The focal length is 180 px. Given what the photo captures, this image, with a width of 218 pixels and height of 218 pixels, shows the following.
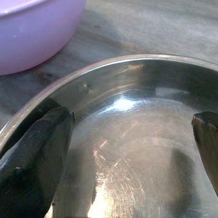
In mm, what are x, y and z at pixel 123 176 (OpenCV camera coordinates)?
(8, 38, 103)

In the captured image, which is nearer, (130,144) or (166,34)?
(130,144)

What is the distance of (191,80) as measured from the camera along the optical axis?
115 mm

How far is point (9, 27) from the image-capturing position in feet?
0.28

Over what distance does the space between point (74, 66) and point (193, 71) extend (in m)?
0.09

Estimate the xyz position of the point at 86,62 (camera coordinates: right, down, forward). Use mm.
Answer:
(-18, -38, 153)

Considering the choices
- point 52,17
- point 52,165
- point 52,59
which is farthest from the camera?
point 52,59

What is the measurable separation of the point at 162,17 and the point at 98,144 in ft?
0.51

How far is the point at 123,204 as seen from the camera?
9.6 centimetres

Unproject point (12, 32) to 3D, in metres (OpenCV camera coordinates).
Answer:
(-0.045, -0.036, 0.088)

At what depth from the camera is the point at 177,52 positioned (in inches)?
6.28

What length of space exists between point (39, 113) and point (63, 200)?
4.7 cm

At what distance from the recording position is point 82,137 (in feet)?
0.37

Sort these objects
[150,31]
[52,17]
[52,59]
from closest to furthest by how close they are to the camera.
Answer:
[52,17] → [52,59] → [150,31]

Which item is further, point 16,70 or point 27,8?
point 16,70

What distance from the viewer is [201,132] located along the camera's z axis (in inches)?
3.62

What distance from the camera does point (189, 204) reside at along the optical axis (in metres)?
0.09

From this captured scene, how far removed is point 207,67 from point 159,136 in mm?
50

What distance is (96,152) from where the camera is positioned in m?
0.11

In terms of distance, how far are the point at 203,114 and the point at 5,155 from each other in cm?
9.2

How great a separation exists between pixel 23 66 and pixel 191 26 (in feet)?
0.53

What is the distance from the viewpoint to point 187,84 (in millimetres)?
117

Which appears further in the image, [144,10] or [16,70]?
[144,10]
